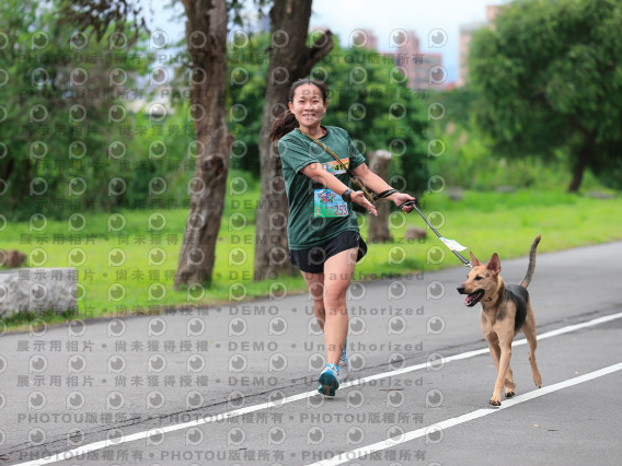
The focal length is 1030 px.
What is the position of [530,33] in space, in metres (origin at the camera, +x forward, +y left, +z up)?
(44.58, -9.49, 8.64)

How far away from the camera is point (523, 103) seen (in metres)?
45.5

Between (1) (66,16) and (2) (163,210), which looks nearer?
(1) (66,16)

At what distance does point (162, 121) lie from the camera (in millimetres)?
34734

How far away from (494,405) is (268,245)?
27.3ft

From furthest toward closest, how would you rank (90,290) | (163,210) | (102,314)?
1. (163,210)
2. (90,290)
3. (102,314)

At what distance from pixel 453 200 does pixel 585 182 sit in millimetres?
15415

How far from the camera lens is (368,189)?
8182mm

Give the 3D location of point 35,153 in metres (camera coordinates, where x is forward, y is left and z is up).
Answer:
(27.66, 7.33, 2.11)

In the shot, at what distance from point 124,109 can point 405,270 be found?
15.6m

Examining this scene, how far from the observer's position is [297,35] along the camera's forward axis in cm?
1483

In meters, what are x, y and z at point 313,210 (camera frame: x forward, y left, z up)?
(7.62, -0.02, 0.17)

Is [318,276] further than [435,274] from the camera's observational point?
No

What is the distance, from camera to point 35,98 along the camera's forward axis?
27.5 m

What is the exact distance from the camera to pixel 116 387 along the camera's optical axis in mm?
7984

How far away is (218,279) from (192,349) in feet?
18.8

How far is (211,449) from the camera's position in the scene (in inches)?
241

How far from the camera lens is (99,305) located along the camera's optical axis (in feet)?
41.4

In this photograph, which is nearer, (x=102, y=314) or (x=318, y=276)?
(x=318, y=276)

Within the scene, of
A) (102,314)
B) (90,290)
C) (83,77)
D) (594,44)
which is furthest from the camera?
(594,44)

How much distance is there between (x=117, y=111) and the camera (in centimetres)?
2944

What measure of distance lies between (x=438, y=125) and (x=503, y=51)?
12.1 metres

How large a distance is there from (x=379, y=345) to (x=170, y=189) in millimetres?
21664
